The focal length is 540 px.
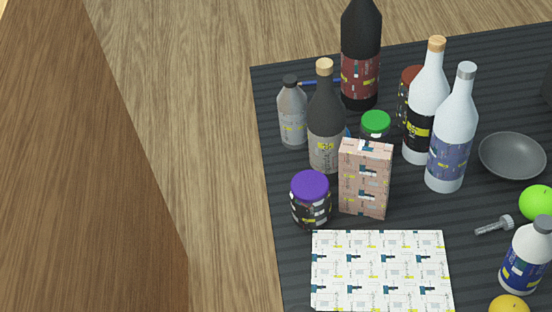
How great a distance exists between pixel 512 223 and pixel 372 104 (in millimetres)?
424

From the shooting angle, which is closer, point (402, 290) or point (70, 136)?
point (402, 290)

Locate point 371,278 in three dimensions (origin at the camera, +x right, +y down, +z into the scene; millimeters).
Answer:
(173, 223, 986)

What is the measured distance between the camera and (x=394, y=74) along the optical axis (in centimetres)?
136.7

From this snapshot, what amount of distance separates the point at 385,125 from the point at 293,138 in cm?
22.3

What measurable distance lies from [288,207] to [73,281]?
43.3cm

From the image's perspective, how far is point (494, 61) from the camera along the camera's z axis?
4.477ft

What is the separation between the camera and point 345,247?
3.389 ft

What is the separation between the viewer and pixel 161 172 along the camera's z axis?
2.410 meters

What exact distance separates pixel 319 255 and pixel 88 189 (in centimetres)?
48.3

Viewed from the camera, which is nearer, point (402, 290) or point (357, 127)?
point (402, 290)

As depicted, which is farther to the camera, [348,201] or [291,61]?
[291,61]

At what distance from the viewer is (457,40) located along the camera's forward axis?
4.699 feet

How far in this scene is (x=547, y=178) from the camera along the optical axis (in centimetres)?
111.3

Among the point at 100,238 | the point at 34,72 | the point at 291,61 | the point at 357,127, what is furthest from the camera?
the point at 291,61

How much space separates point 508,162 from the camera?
1.143 metres

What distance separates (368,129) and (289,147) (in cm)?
21.9

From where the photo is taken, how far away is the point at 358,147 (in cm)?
96.9

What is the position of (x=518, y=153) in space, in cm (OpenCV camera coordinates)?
(51.8, -0.6, 115.7)

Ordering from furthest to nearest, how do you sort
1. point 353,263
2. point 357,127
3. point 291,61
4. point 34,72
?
1. point 291,61
2. point 357,127
3. point 353,263
4. point 34,72

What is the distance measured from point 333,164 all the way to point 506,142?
0.389 metres

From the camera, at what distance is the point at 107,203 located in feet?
3.968

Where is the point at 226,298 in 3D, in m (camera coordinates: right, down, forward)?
(-0.181, 0.520, 1.975)
